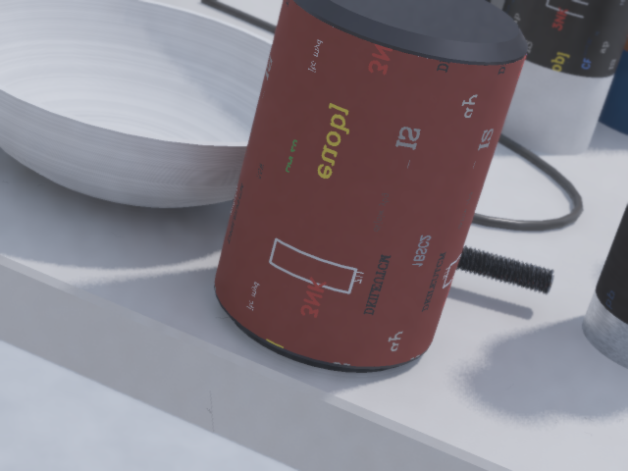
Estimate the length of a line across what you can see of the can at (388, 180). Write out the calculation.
True size ≈ 7.2 cm
Opposite edges: (247, 146), (477, 202)
Size in pixels = √((477 − 247)² + (202 − 146)²) = 237 px
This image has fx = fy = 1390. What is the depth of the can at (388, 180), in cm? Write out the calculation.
Distance from the camera = focal length × true size ÷ size in pixels = 1390 × 7.2 ÷ 237 = 42.2 cm
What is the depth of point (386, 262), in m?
0.41
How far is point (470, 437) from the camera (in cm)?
41.3
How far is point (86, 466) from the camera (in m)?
1.64
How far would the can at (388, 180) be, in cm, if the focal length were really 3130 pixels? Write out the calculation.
Distance from the camera = focal length × true size ÷ size in pixels = 3130 × 7.2 ÷ 237 = 95.1 cm
